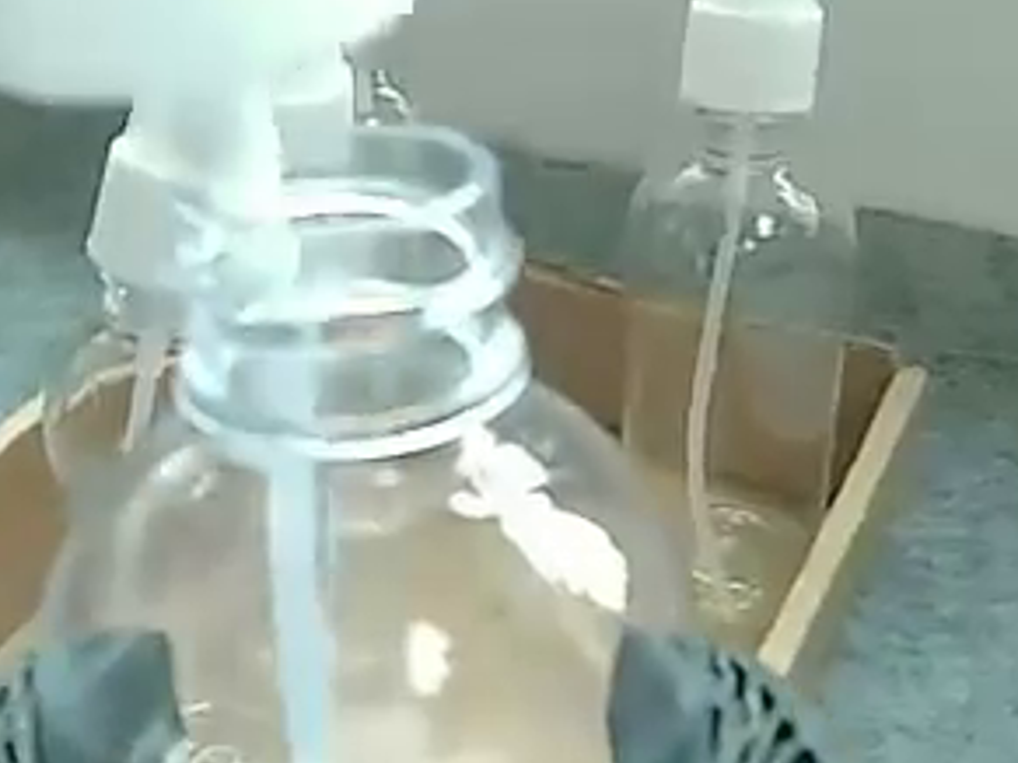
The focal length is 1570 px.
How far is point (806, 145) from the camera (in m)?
0.45
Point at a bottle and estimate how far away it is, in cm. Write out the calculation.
Location: (736, 253)
Edges: (624, 253), (855, 253)
Span in the image = 855 - 624 = 231 px
True span ~ 4.1 cm
Depth = focal length * true span / span in the image = 1570 * 4.1 / 231 = 27.9 cm
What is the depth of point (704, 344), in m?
0.28
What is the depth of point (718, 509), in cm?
31.3
